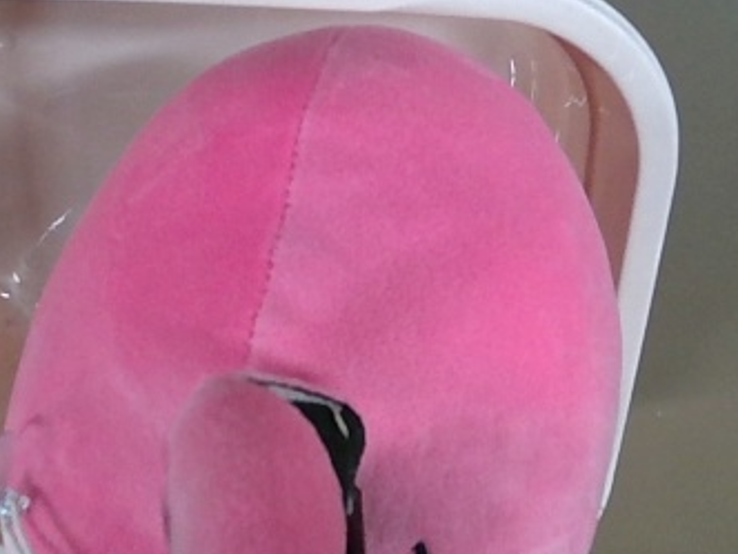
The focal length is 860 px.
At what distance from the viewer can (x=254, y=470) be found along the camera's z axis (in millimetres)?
116

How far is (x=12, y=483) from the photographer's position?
16.7cm

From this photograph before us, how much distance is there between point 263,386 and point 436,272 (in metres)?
0.047

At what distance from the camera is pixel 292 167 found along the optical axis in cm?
17.6

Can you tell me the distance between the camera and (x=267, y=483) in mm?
115

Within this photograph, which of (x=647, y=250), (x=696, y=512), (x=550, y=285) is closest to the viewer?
(x=550, y=285)

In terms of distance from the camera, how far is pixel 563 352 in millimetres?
183

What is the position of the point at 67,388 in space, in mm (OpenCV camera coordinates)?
(-58, 21, 165)

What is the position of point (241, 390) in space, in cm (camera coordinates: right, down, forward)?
(-1.9, 1.7, 12.9)

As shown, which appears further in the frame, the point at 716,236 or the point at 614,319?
the point at 716,236

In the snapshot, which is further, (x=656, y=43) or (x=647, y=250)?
(x=656, y=43)

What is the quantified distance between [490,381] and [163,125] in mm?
93

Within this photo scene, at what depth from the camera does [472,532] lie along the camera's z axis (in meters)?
0.162

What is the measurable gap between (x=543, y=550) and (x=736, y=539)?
39.6 centimetres

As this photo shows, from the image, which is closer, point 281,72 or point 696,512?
point 281,72

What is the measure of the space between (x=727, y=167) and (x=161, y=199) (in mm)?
312

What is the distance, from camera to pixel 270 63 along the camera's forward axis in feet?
0.662

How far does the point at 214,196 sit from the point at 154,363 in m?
0.037

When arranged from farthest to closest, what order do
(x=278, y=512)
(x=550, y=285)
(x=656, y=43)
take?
(x=656, y=43)
(x=550, y=285)
(x=278, y=512)

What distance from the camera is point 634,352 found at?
0.286 m

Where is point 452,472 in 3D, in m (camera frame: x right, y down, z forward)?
(0.015, 0.035, 0.160)

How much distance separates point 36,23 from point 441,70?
254 mm

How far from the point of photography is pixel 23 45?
38.7 centimetres
